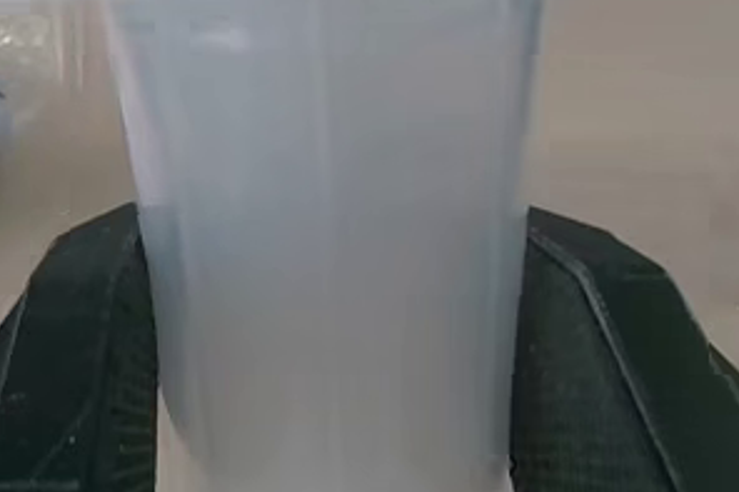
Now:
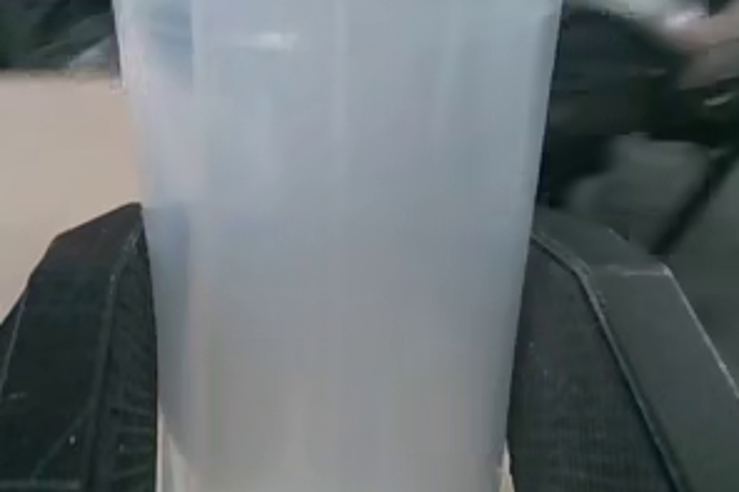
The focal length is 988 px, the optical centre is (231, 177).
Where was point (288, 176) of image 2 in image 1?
moved
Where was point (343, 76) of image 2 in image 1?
moved
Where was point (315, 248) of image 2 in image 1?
moved
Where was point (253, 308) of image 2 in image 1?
moved
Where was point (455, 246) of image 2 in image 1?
moved
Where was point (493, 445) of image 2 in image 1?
on the gripper
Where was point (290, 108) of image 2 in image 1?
moved
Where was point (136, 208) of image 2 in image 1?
on the gripper
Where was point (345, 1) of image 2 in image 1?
moved
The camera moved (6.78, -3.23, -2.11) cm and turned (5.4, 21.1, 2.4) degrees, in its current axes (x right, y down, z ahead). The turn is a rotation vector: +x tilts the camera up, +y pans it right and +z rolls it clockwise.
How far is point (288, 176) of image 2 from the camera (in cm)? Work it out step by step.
Same point in image 1: it moved, so can't triangulate
Estimated depth ~ 7.9 cm
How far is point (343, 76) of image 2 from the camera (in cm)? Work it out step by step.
Same point in image 1: it moved, so can't triangulate
Estimated depth ~ 7.5 cm
